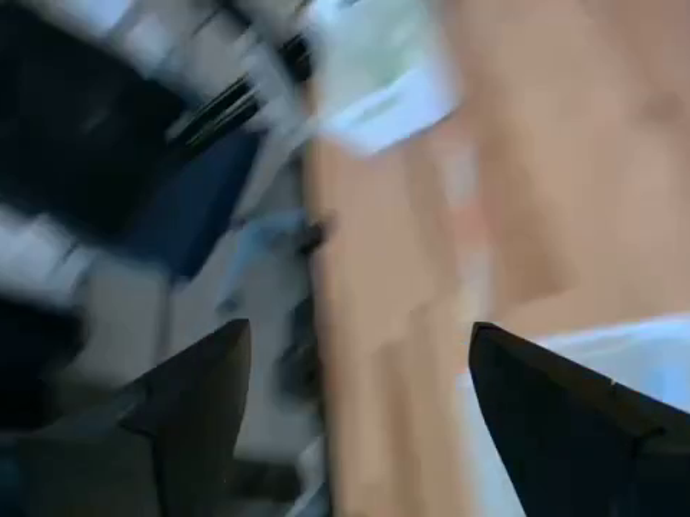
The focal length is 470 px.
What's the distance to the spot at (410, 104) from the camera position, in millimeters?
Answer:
454 mm
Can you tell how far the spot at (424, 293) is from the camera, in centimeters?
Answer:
43 cm
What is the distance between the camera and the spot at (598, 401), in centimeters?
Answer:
7 cm
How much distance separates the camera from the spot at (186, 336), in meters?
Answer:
1.99 m
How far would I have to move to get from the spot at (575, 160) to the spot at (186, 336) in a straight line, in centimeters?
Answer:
187 cm
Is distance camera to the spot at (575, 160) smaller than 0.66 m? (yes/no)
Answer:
Yes
